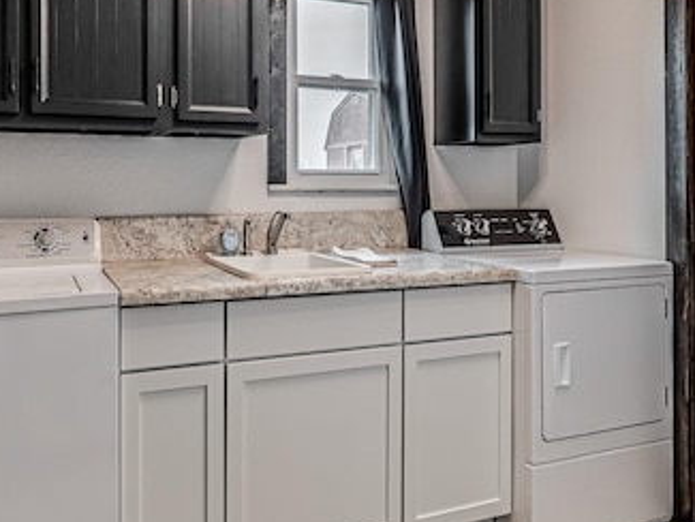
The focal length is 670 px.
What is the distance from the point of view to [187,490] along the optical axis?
1838 millimetres

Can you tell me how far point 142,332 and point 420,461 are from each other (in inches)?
39.4

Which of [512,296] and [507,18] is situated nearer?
[512,296]

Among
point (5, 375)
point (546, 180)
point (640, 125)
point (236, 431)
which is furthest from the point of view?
point (546, 180)

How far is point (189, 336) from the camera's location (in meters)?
1.80

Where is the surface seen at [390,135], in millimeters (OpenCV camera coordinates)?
(181, -558, 2968)

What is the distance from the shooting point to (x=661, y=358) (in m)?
2.53

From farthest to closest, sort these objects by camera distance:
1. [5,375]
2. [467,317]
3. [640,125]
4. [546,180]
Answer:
1. [546,180]
2. [640,125]
3. [467,317]
4. [5,375]

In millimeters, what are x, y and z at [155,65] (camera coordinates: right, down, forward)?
(-628, -638, 2104)

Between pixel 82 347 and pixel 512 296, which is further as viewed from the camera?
pixel 512 296

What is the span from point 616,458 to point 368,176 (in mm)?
1439

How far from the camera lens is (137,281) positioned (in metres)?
1.90

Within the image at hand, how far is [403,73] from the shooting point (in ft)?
9.53

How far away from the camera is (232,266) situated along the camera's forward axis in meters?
2.19

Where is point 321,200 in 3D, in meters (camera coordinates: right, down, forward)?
(-0.12, -0.26, 2.85)

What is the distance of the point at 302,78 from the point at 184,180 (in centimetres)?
70

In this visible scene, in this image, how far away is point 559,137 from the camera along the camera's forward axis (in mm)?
3097

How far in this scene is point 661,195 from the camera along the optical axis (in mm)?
2603

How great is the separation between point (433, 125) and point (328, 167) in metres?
0.54

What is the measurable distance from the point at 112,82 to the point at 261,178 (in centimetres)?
80

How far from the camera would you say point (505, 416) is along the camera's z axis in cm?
235

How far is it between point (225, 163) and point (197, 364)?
1046mm

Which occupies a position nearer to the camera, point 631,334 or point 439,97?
point 631,334
